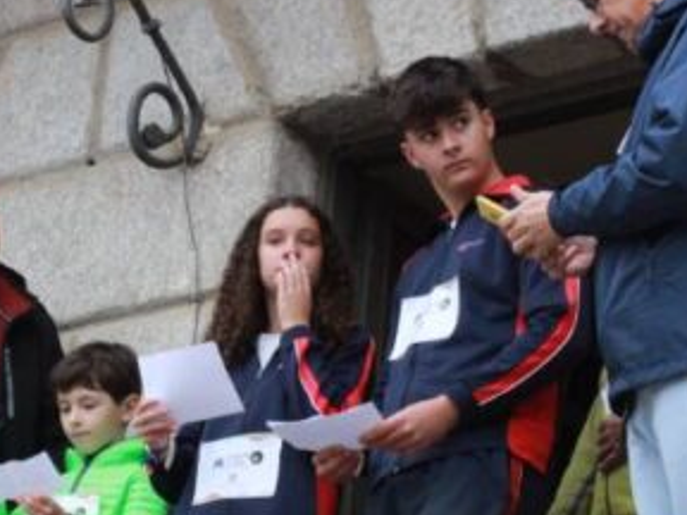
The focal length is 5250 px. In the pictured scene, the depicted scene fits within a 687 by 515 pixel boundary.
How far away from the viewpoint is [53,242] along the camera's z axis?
12397mm

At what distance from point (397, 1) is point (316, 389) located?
1653 millimetres

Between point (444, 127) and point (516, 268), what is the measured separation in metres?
0.35

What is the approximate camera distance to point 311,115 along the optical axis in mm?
11969

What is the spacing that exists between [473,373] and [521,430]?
14cm

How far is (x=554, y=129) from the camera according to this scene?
12.3 m

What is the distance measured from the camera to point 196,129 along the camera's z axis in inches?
477

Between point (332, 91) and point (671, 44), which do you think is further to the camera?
point (332, 91)

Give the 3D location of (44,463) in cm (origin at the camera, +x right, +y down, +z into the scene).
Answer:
(-58, 40, 1014)

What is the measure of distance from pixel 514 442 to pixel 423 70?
33.1 inches

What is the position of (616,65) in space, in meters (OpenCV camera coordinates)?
(0.60, -0.42, 11.48)

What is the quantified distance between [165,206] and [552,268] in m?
2.77

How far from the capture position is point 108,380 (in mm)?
10909

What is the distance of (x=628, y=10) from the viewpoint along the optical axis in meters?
9.44

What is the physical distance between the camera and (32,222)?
12503 mm

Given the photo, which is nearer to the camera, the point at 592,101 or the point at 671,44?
the point at 671,44

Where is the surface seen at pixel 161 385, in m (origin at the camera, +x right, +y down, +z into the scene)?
(-0.35, 0.25, 10.20)

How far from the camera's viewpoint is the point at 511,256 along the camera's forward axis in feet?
32.5

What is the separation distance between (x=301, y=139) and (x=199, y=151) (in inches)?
9.4

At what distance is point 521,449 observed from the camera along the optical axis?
9.72 meters

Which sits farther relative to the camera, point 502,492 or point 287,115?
point 287,115
